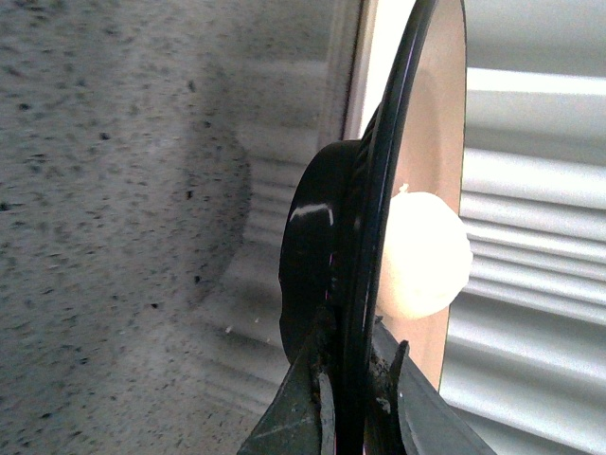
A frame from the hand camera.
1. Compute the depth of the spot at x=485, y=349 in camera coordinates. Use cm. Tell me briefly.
Depth: 56.0 centimetres.
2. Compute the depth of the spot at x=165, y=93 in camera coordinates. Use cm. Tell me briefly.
Depth: 11.5 centimetres.
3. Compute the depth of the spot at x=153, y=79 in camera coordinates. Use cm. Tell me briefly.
Depth: 10.9 centimetres.
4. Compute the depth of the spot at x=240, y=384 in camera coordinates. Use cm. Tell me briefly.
Depth: 20.6 centimetres.
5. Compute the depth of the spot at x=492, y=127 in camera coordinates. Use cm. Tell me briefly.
Depth: 53.7 centimetres.
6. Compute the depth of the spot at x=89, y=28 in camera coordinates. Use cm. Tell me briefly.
Depth: 8.8 centimetres.
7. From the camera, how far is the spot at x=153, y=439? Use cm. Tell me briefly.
The depth is 14.3 centimetres.
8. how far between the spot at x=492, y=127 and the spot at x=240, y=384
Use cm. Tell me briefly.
Estimated: 50.8 centimetres.
